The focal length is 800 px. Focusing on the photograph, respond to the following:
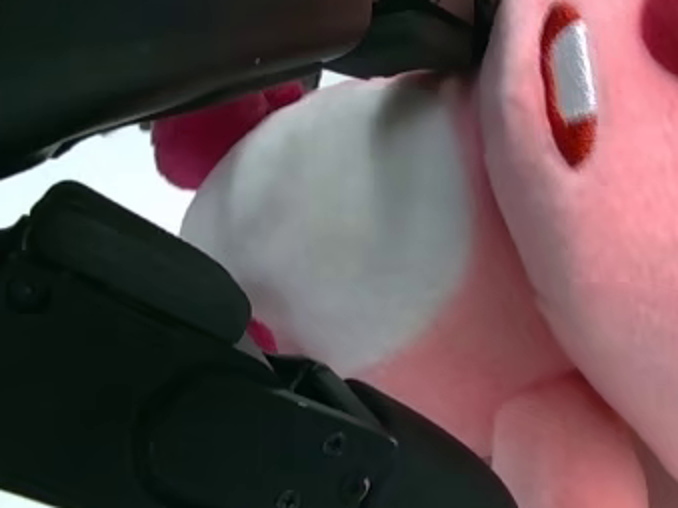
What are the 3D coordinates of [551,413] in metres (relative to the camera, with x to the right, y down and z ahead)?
(0.034, 0.025, 0.125)

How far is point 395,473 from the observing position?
0.097 meters

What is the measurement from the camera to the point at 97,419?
83mm

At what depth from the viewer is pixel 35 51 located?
0.211ft

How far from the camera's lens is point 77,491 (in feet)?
0.274

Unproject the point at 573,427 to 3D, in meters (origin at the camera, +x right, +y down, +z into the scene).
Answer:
(0.037, 0.028, 0.124)

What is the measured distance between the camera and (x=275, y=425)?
91mm

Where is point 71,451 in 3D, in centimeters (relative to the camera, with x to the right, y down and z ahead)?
(-2.7, 2.0, 8.3)

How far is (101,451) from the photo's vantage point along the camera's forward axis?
0.084 metres

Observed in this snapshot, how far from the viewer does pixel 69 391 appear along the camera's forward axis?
0.082 m

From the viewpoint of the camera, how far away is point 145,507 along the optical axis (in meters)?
0.086

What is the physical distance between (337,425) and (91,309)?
0.031 m

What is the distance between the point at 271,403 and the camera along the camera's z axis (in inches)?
3.59
